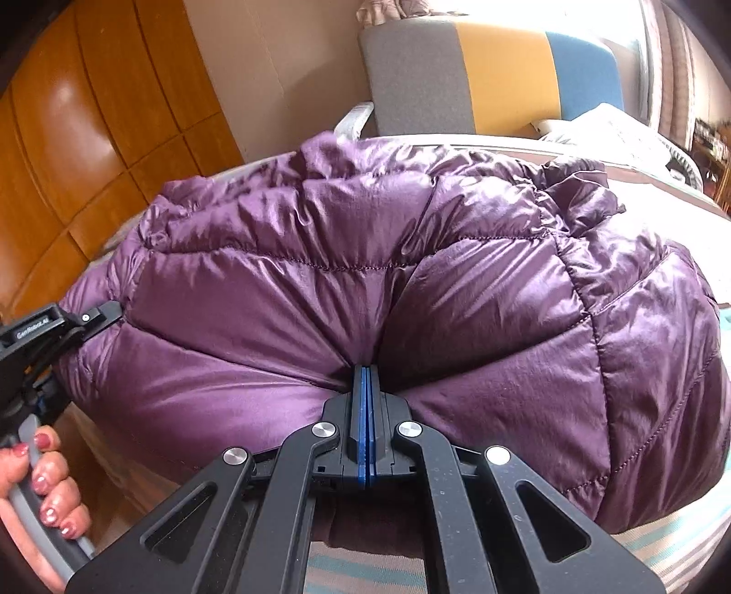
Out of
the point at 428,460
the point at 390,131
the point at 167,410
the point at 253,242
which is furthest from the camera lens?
the point at 390,131

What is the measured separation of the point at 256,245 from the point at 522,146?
401mm

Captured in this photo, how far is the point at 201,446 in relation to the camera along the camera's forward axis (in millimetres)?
85

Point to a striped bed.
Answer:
(675,548)

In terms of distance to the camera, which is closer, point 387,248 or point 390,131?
point 387,248

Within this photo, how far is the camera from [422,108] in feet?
2.792

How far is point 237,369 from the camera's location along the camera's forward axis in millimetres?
107

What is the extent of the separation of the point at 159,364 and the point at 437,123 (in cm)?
110.5

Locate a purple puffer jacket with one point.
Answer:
(457, 297)

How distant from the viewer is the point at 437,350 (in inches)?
3.99

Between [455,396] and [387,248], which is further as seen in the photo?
[387,248]

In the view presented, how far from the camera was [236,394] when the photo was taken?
10.0cm

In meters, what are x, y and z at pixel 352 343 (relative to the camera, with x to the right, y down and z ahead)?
(-0.006, 0.016, 0.114)

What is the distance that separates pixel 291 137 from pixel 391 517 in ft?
5.645

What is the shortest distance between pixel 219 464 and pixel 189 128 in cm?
164.4

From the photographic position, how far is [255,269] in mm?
117

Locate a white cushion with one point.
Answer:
(616, 128)

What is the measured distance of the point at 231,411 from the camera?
0.095m

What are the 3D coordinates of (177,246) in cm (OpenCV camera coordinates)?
(-10.2, -3.1, 12.5)

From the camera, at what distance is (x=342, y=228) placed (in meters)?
0.117
